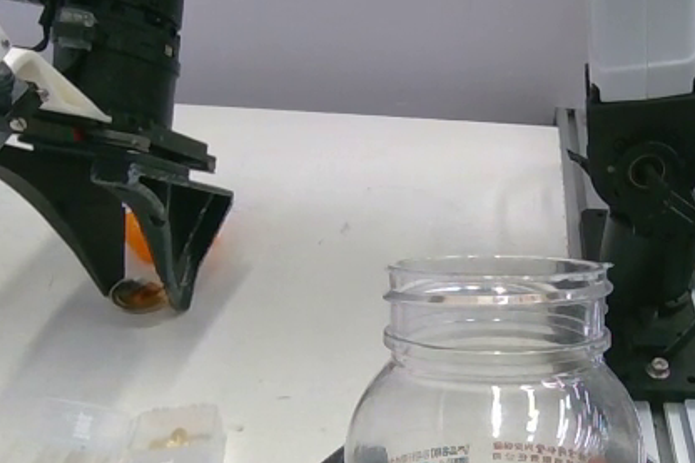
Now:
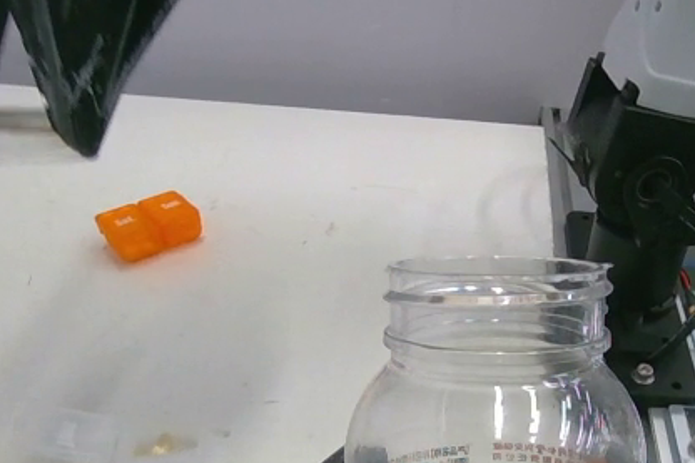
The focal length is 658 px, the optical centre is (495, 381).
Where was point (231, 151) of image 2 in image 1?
[249, 154]
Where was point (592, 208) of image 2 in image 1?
[603, 204]
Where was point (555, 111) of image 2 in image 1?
[570, 111]
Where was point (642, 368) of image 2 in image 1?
[657, 362]
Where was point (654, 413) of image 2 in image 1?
[669, 408]
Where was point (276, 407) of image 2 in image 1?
[290, 401]
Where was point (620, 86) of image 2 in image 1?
moved
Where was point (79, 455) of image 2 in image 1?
[95, 448]
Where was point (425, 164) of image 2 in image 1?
[440, 165]
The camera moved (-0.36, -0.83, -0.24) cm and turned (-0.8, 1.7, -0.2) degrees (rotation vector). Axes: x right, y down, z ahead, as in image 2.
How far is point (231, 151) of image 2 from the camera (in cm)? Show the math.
Match in image 1: (249, 154)
Lens distortion: small
Corrected for the turn = (249, 154) rotated by (0.8, -1.7, 0.2) degrees = (226, 140)
Disparity in y = 140 - 151 = -11 px
Pixels from centre = 140 - 381 = -241 px
Depth = (focal length * move down - pixels from centre * move ahead) / disparity = (658 * (-0.83) - (-241) * (-0.24)) / (-11) = (-546.14 - 57.84) / (-11) = -603.98 / (-11) = 54.9 cm
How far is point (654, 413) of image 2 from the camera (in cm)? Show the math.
Match in image 1: (669, 408)
Lens distortion: small
Corrected for the turn = (669, 408) rotated by (0.8, -1.7, 0.2) degrees = (648, 399)
Disparity in y = 399 - 413 = -14 px
Pixels from centre = 399 - 381 = 18 px
Depth = (focal length * move down - pixels from centre * move ahead) / disparity = (658 * (-0.83) - 18 * (-0.24)) / (-14) = (-546.14 - (-4.32)) / (-14) = -541.82 / (-14) = 38.7 cm
